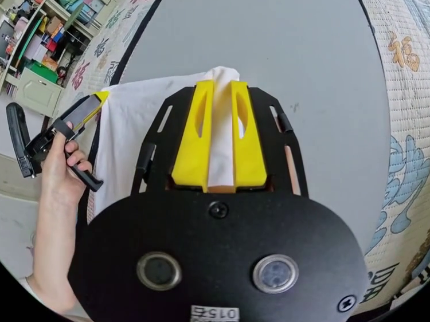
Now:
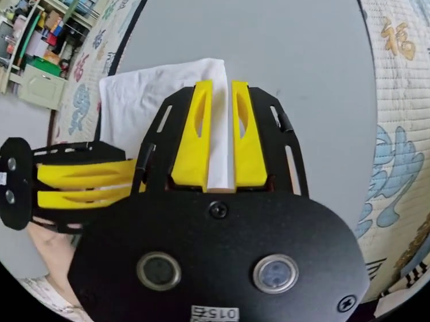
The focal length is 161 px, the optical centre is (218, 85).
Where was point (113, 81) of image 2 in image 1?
[116, 90]
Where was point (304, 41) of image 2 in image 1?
[317, 55]
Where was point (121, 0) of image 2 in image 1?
[126, 10]
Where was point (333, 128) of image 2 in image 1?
[348, 139]
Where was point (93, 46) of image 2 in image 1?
[95, 54]
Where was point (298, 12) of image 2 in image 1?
[310, 27]
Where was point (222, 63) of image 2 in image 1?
[236, 73]
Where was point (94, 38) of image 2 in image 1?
[96, 46]
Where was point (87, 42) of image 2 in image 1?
[88, 51]
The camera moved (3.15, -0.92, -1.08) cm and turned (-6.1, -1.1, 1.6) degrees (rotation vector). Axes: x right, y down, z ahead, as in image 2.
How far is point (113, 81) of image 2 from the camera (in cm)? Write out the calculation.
In image 1: (116, 90)
Lens distortion: too large to triangulate
Depth by eye ≈ 43.3 cm
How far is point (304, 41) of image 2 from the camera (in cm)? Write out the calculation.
In image 1: (317, 55)
Lens distortion: too large to triangulate
Depth by eye ≈ 27.5 cm
